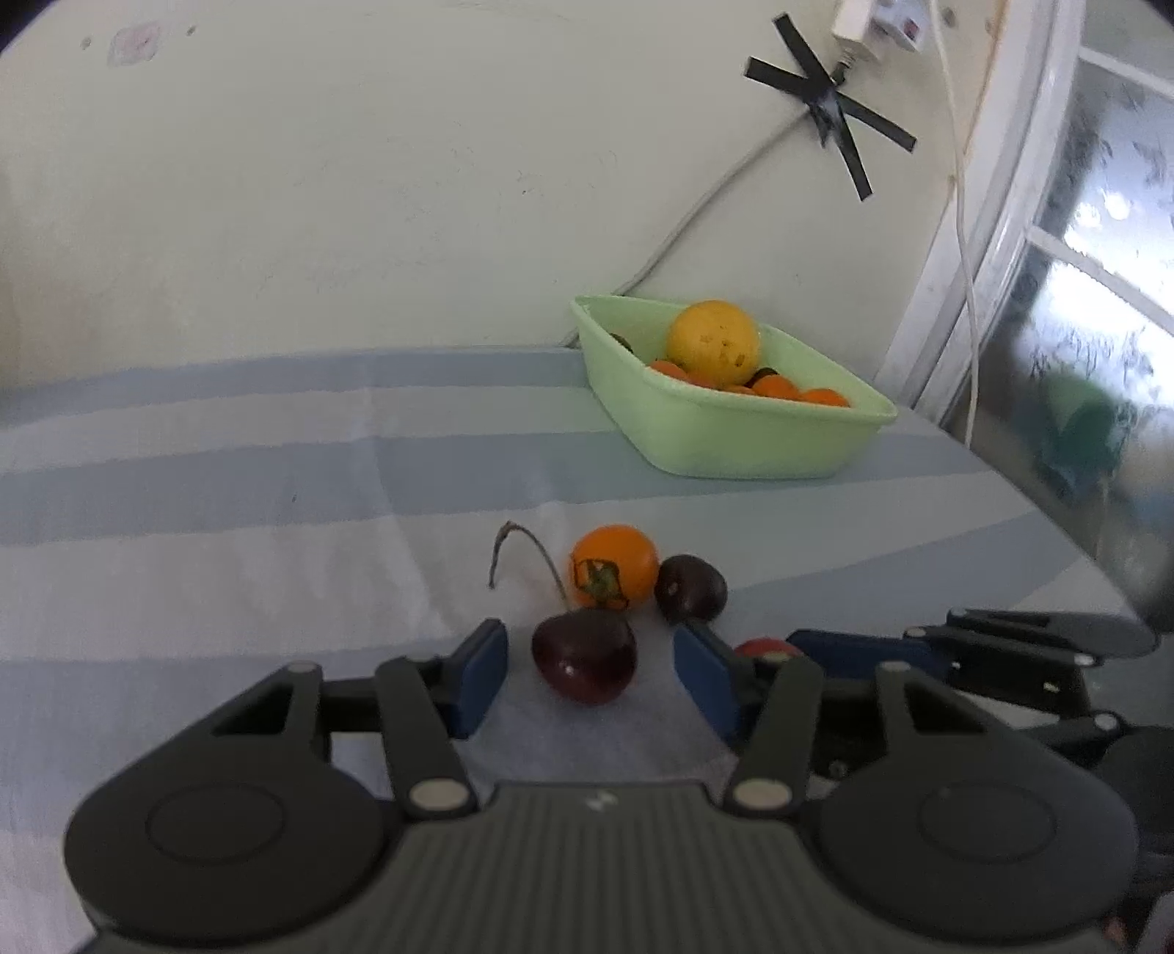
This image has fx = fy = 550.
**To get the orange tomato at 613,561 over to the pale green tub at 695,432, would it have to move closer to the camera or farther from the camera?**
farther

**The pale green tub at 695,432 stays put while the blue-striped cloth at 197,528 is moved to it. Is that move closer to the camera or farther from the camera?**
farther

**In the frame, is the dark cherry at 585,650 to the right or to the left of the blue-striped cloth at 197,528?**
right

**if the fingers only open to 50 millimeters, is the dark cherry narrow enough for them?**
yes

**Express, in the camera's frame, the shift needed to bring the dark cherry at 585,650 to the location of the pale green tub at 695,432: left/right, up/down, forward/back. Answer in mm.**
48 millimeters to the right, 73 millimeters up, 107 millimeters forward

**Which horizontal direction in the frame leads the blue-striped cloth at 197,528 to the orange tomato at 613,561?**
right

